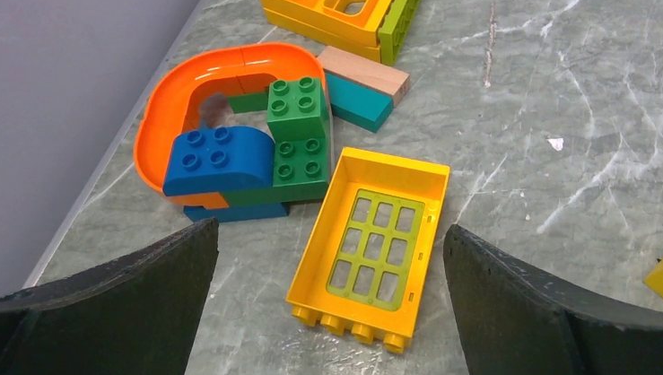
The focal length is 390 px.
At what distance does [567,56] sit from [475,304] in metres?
0.27

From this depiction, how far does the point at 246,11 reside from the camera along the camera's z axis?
1.248 feet

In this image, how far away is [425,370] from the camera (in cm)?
19.8

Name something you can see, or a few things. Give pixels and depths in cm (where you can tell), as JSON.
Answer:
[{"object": "yellow window brick", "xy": [369, 245]}, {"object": "orange arch", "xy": [222, 65], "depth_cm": 29.6}]

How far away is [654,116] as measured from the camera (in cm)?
25.2

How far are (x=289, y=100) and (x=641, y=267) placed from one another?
0.22 m

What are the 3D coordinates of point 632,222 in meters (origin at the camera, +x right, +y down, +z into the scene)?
(0.176, 0.021, 0.218)

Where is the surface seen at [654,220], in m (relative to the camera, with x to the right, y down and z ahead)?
(0.189, 0.019, 0.217)

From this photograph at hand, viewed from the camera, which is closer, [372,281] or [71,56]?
[372,281]

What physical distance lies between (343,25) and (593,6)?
0.699 ft

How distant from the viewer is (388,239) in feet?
0.77

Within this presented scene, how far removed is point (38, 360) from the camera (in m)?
0.07

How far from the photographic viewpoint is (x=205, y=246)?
0.453 feet

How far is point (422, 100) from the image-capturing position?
0.952 ft

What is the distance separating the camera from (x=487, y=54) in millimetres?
304

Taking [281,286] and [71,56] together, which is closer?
[281,286]

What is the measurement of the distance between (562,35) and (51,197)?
423 mm

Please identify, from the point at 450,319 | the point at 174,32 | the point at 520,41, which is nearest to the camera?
the point at 450,319
